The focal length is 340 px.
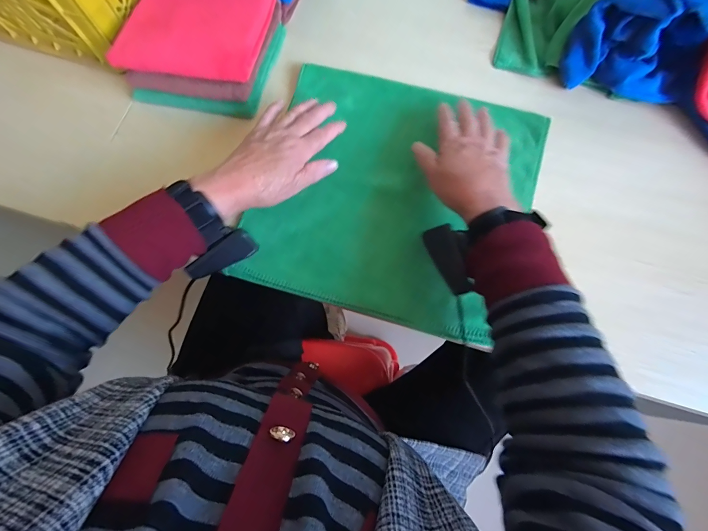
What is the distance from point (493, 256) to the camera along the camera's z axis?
0.29m

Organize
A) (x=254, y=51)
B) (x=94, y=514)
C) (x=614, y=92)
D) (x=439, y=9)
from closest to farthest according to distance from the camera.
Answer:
(x=94, y=514), (x=254, y=51), (x=614, y=92), (x=439, y=9)

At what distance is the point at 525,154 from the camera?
0.44m

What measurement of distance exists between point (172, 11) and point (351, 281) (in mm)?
402

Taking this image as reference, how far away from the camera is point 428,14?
1.764 feet

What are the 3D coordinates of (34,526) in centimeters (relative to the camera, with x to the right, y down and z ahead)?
(-13.1, 10.7, 14.0)

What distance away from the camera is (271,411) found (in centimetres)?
24.2

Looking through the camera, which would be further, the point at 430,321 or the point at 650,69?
the point at 650,69

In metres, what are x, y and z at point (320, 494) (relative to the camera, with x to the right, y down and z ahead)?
(-0.018, 0.126, 0.189)

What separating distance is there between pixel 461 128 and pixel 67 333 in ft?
1.40

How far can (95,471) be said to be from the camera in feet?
0.55

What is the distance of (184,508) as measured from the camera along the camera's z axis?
170 mm

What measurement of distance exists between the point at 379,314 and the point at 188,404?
0.21 metres

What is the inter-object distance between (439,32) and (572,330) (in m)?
0.51

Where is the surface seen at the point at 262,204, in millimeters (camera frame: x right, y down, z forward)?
(-96, -64, 357)

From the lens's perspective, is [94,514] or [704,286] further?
[704,286]

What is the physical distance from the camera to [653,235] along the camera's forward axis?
0.43 m

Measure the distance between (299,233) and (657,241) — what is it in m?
0.44

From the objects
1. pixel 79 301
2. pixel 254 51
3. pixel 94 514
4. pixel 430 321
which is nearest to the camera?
pixel 94 514

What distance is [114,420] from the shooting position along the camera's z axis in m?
0.20

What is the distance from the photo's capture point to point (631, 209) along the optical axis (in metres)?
0.45

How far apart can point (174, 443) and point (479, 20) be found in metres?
0.66

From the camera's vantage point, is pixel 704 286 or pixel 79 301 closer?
pixel 79 301
